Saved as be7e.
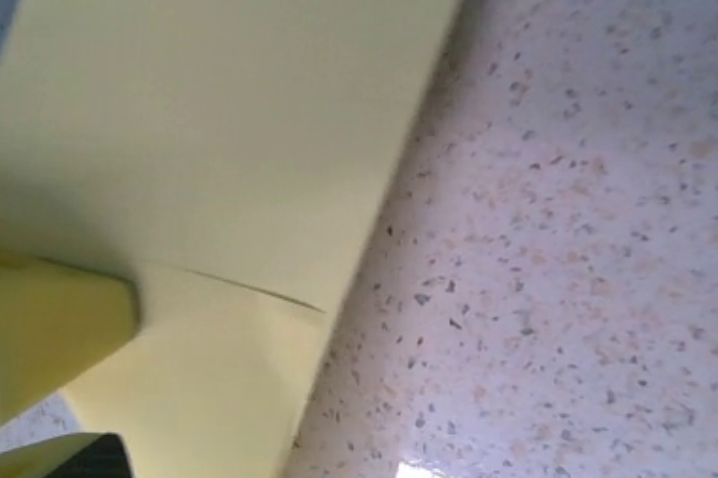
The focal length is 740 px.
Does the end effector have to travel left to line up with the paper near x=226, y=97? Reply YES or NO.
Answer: YES
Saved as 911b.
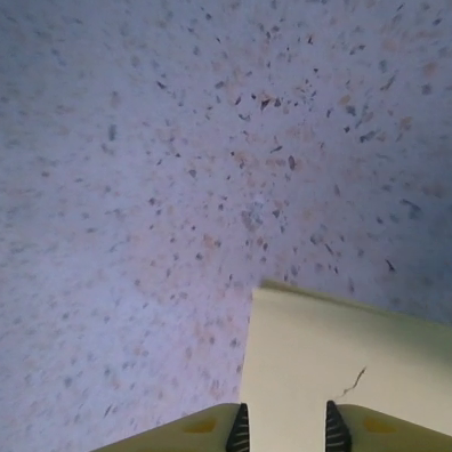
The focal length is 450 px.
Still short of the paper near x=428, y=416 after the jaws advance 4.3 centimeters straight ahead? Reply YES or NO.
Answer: NO
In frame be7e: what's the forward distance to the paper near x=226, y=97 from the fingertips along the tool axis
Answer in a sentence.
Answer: Counting only the direction the gripper points, the paper near x=226, y=97 is ahead of the jaw tips by 10.7 centimeters.
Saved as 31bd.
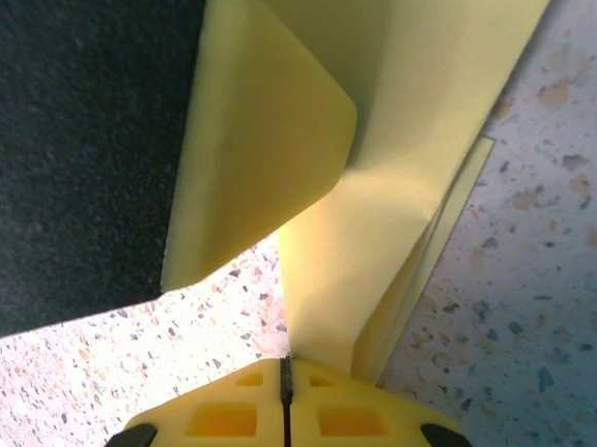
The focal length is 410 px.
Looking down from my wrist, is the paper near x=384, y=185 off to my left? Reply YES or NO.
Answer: NO
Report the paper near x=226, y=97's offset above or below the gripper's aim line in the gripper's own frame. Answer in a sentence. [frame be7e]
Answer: Seen from the wrist camera, the paper near x=226, y=97 sits off the gripper axis vertically, at 1.3 centimeters up.
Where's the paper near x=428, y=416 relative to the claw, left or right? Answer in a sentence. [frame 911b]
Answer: With respect to the fingers, the paper near x=428, y=416 is located on the right.
